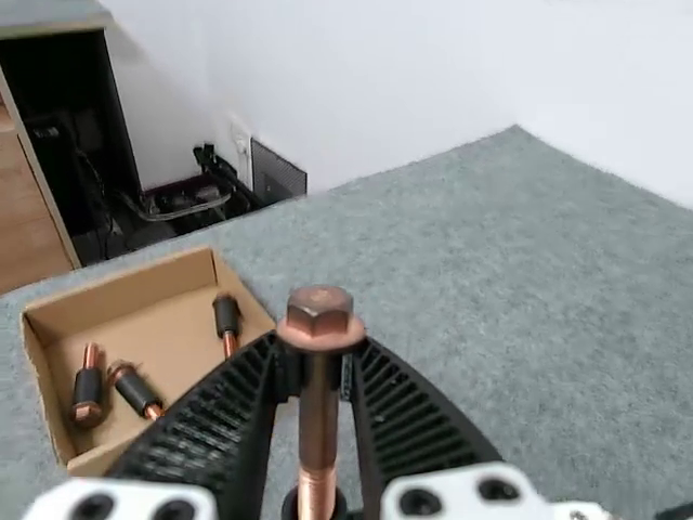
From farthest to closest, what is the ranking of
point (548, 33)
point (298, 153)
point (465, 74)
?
point (298, 153) > point (465, 74) > point (548, 33)

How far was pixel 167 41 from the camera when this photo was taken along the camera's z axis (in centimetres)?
152.7

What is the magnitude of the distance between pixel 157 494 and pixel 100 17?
1613 millimetres

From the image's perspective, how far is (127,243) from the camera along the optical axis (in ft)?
5.21

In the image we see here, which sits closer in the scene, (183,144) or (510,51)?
(510,51)

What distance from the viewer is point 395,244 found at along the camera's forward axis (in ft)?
1.74

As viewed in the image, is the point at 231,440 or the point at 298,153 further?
the point at 298,153

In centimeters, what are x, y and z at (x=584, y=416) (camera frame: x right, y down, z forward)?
(17.8, 11.4, 34.9)

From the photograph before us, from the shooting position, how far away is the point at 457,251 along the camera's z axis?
20.16 inches

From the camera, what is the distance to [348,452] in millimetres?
336

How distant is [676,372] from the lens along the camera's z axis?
37.5cm

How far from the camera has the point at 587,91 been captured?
0.63 meters

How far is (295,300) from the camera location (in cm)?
12.4

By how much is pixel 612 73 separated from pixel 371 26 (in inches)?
17.66

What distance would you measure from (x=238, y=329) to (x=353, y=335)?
0.32m

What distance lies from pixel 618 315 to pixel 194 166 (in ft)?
5.19

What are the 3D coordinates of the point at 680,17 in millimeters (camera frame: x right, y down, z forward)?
(371, -252, 519)
